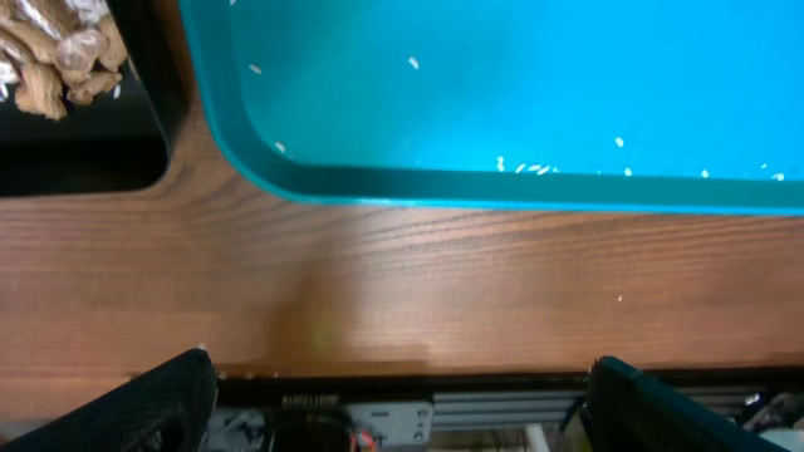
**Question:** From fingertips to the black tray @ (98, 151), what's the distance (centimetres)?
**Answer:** about 20.1 centimetres

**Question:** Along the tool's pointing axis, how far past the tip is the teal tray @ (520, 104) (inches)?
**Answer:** about 5.6 inches

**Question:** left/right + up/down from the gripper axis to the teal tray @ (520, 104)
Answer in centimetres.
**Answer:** 6.0 centimetres right, then 3.7 centimetres up

